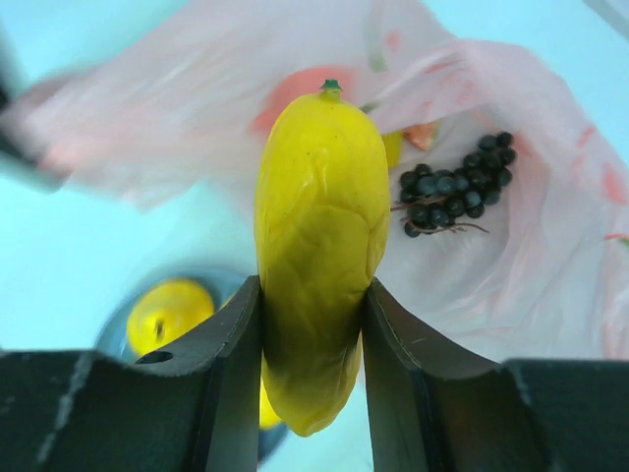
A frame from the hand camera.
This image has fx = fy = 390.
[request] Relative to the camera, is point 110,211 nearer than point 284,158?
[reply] Nope
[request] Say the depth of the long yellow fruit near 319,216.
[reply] 10.8 centimeters
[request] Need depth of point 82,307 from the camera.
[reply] 37.4 centimeters
